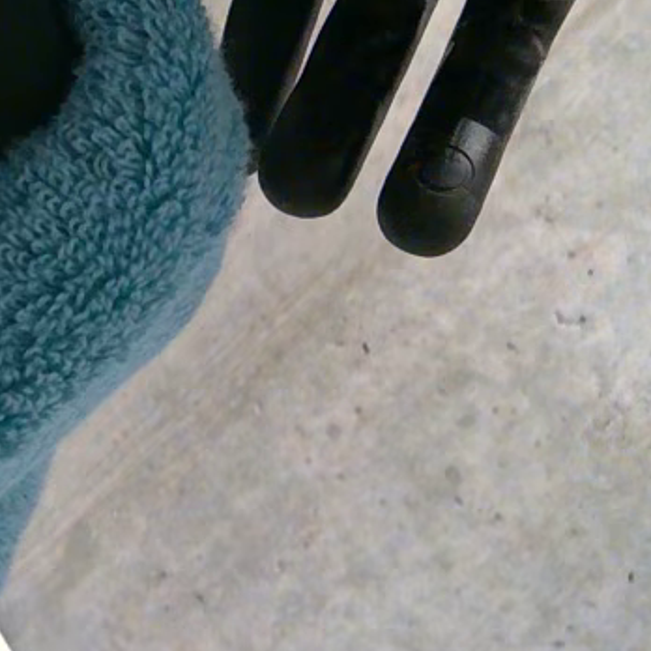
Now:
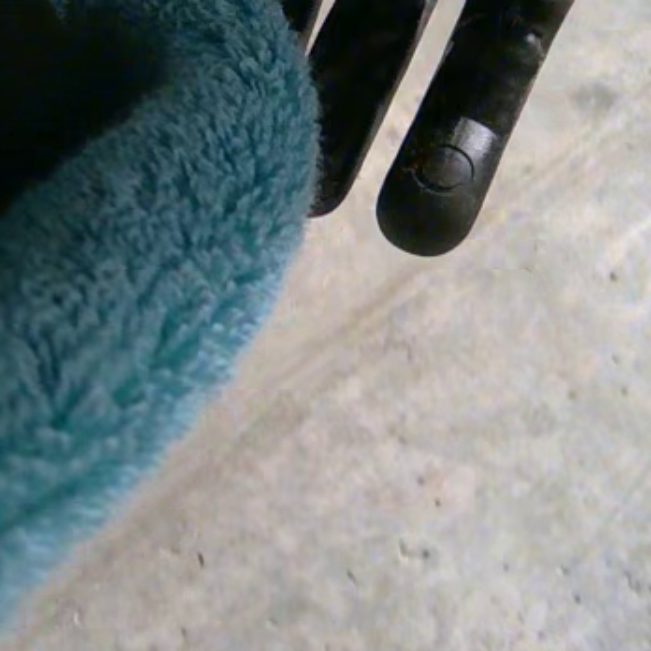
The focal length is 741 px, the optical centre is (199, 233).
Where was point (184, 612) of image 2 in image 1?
[356, 394]
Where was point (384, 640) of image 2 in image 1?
[549, 398]
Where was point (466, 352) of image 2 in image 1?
[607, 128]
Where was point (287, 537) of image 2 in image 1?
[445, 319]
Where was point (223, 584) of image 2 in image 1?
[390, 366]
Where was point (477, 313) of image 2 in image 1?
[616, 89]
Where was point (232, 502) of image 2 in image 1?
[388, 294]
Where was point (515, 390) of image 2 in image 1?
out of view
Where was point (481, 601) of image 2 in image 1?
[642, 354]
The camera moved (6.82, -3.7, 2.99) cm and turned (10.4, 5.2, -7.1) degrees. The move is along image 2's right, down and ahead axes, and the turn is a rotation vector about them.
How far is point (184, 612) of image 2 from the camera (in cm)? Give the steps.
Same point in image 1: (356, 394)
Lens distortion: small
With the camera's turn undone = (356, 394) rotated by (-10.4, -5.2, 7.1) degrees = (264, 554)
Disparity in x = 264 - 184 = 80 px
Pixels from centre = 264 - 199 = 65 px
Depth = (focal length × move right - pixels from centre × move ahead) / disparity = (741 × 6.82 - 65 × 2.99) / 80 = (5053.62 - 194.35) / 80 = 4859.27 / 80 = 60.7 cm
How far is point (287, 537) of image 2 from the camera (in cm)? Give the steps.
Same point in image 1: (445, 319)
Lens distortion: small
With the camera's turn undone = (445, 319) rotated by (-10.4, -5.2, 7.1) degrees = (360, 482)
Disparity in x = 360 - 287 = 73 px
Pixels from centre = 360 - 199 = 161 px
Depth = (focal length × move right - pixels from centre × move ahead) / disparity = (741 × 6.82 - 161 × 2.99) / 73 = (5053.62 - 481.39) / 73 = 4572.23 / 73 = 62.6 cm
